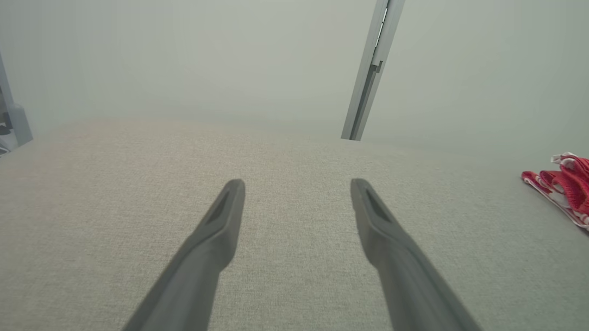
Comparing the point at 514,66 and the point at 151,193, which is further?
the point at 514,66

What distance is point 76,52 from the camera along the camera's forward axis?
2.058 ft

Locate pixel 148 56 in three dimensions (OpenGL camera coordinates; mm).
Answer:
(-371, 275, -665)

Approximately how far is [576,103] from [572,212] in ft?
2.240

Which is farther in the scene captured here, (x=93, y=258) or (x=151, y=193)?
(x=151, y=193)

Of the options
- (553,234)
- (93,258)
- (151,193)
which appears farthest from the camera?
(553,234)

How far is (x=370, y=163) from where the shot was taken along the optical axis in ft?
1.413

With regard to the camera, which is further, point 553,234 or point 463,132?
point 463,132

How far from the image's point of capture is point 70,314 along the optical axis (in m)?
0.179

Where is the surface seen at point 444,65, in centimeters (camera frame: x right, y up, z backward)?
(42.5, 28.5, -73.3)

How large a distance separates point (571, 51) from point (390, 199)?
0.875 meters

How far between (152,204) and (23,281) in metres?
0.109

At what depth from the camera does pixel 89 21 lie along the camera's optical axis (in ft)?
1.934

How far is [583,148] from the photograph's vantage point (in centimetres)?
86.5

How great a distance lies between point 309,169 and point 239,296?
0.680ft

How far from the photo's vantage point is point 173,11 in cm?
61.6

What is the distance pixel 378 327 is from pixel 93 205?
278mm

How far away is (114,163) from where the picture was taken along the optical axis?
333 millimetres

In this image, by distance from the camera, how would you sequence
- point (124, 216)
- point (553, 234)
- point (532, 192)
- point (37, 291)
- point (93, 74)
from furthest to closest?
1. point (93, 74)
2. point (532, 192)
3. point (553, 234)
4. point (124, 216)
5. point (37, 291)

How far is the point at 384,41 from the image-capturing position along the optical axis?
69.7 centimetres

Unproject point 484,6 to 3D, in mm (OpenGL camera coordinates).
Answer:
(504, 420, -657)

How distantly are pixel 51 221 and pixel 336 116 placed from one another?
2.177 ft

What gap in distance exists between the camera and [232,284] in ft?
0.702
